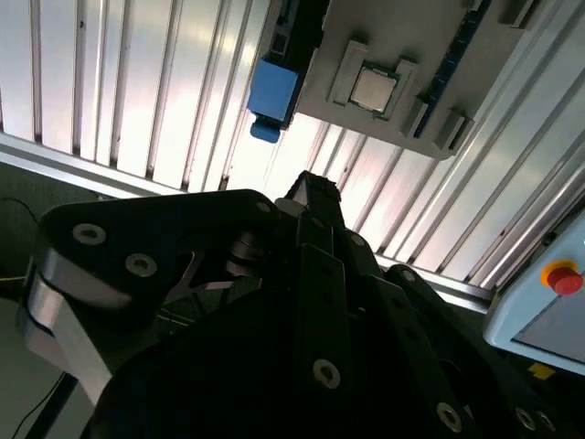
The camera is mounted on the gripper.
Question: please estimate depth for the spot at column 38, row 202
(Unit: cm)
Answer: ~142.7 cm.

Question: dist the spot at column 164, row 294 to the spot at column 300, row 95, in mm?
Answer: ~149 mm.

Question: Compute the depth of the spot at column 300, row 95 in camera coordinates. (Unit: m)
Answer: ~0.195 m.

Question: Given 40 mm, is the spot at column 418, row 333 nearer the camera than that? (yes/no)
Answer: No.

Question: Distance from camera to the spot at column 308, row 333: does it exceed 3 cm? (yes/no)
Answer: Yes.

